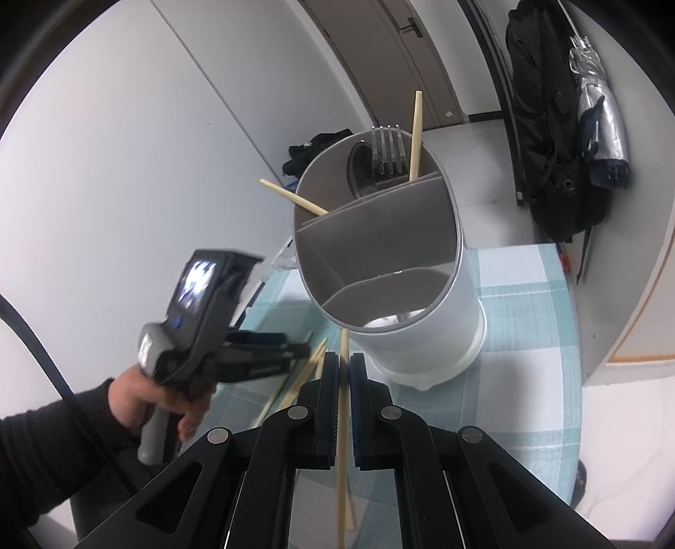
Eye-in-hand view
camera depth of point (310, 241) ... 0.18 meters
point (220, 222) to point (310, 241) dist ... 1.03 meters
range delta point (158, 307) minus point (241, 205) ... -0.31 meters
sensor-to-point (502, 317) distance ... 0.21 meters
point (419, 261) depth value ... 0.18 meters
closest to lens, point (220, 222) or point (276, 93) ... Point (220, 222)
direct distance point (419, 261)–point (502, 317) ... 0.11 meters
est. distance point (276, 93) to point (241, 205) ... 0.84 meters
